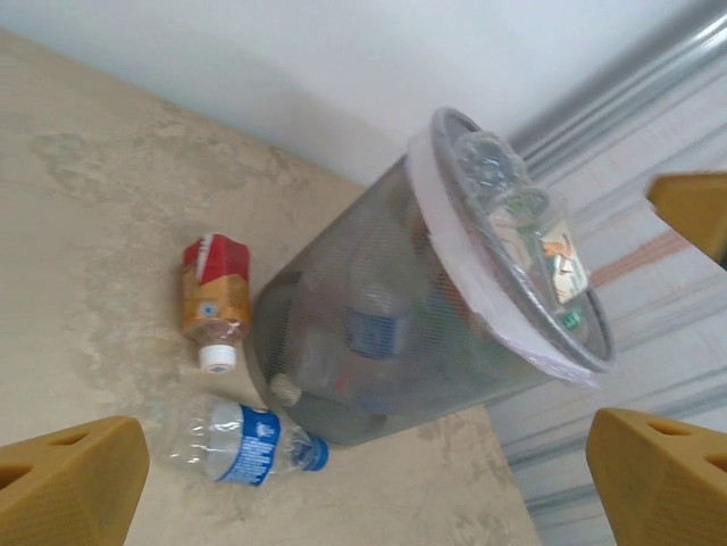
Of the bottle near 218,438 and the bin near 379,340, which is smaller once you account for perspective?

bottle

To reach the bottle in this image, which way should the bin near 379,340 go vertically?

down

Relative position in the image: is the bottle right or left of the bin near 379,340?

left

